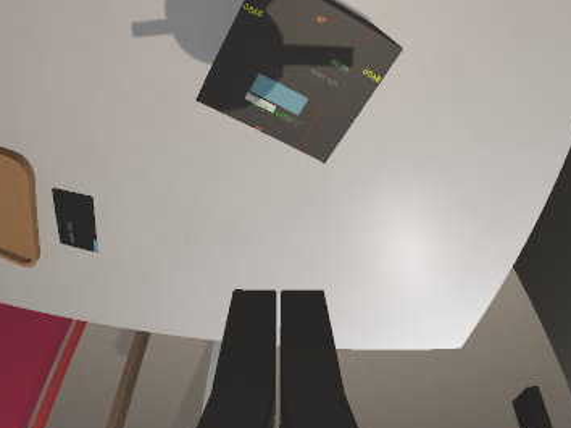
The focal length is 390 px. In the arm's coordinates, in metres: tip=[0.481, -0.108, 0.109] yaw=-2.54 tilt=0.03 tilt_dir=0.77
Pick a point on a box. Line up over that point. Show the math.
Box: pixel (297, 65)
Going straight down, the gripper lands at: (287, 85)
Error right in the picture ≈ 0.006 m
Error up in the picture ≈ 0.013 m
Picture right, in the arm's axes = (cos(yaw), sin(yaw)) = (cos(-2.54), sin(-2.54)) = (-0.824, -0.566)
Picture up, in the arm's axes = (-sin(yaw), cos(yaw)) = (0.566, -0.824)
Move = error right × picture right + error up × picture up = 0.006 × (-0.824, -0.566) + 0.013 × (0.566, -0.824) = (0.002, -0.014) m
New position = tip + move = (0.481, -0.108) + (0.002, -0.014) = (0.483, -0.122) m
Distance to move = √(0.002² + (-0.014)²) = 0.014 m
Lined up already (within 0.02 m)? 0.014 < 0.02, so yes
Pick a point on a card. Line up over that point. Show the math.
Card: pixel (75, 218)
Going straight down, the gripper lands at: (287, 85)
Error right in the picture ≈ -0.245 m
Error up in the picture ≈ -0.177 m
Picture right, in the arm's axes = (cos(yaw), sin(yaw)) = (cos(-2.54), sin(-2.54)) = (-0.824, -0.566)
Picture up, in the arm's axes = (-sin(yaw), cos(yaw)) = (0.566, -0.824)
Move = error right × picture right + error up × picture up = -0.245 × (-0.824, -0.566) + (-0.177) × (0.566, -0.824) = (0.102, 0.285) m
New position = tip + move = (0.481, -0.108) + (0.102, 0.285) = (0.583, 0.177) m
Distance to move = √(0.102² + 0.285²) = 0.303 m
Lined up already (within 0.02 m)? 0.303 ≥ 0.02, so no
